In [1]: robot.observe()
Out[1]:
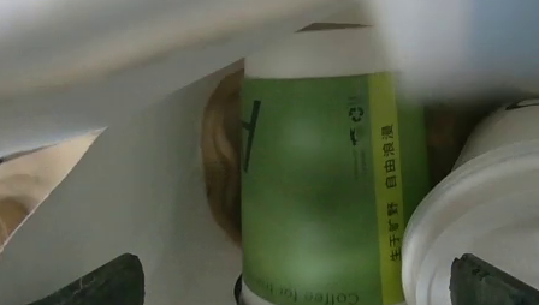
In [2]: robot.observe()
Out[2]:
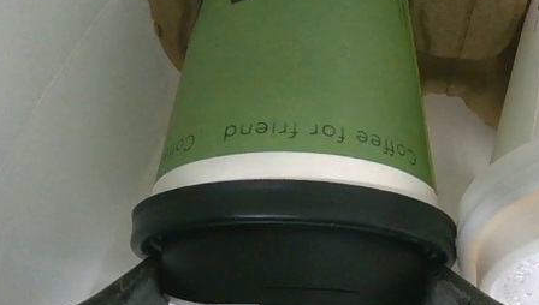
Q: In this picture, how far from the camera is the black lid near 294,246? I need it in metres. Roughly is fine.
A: 0.12 m
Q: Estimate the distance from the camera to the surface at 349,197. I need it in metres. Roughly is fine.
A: 0.12 m
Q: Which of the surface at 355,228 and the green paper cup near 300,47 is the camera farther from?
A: the green paper cup near 300,47
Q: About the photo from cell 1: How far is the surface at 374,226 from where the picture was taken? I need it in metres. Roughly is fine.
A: 0.18 m
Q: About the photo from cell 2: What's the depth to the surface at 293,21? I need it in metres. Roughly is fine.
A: 0.15 m
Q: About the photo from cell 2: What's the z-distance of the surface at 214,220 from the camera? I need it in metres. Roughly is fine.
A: 0.12 m
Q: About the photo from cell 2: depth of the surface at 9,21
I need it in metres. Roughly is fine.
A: 0.27 m
